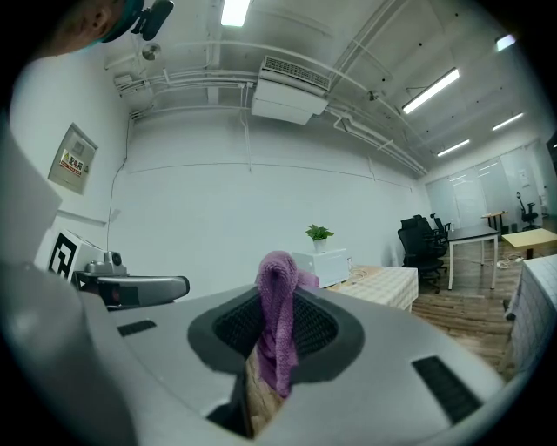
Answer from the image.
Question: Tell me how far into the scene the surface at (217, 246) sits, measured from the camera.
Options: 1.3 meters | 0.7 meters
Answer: 1.3 meters

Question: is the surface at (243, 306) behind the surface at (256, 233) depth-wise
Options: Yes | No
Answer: No

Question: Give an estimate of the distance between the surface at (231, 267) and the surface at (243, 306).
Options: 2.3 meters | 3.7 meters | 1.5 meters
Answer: 1.5 meters

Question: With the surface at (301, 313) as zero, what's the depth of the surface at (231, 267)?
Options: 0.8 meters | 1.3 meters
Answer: 1.3 meters

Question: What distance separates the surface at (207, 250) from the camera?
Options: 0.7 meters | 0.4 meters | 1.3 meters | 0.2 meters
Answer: 1.3 meters

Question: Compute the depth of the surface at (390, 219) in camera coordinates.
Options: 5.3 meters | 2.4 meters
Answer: 2.4 meters

